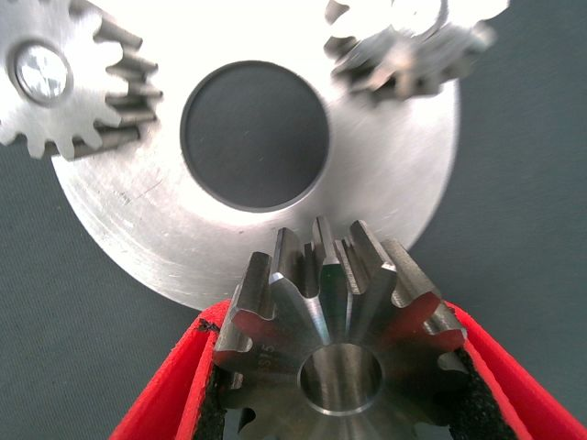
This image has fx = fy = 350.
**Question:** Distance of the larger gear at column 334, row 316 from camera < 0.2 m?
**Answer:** yes

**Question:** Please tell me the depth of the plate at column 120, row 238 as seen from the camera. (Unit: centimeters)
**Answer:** 12.8 cm

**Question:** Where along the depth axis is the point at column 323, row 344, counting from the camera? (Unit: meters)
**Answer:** 0.067 m

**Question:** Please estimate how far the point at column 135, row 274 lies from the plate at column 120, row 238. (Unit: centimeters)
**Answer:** 1.5 cm

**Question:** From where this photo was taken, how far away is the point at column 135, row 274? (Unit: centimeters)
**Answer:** 13.3 cm

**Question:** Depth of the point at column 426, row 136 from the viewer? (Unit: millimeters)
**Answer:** 123 mm

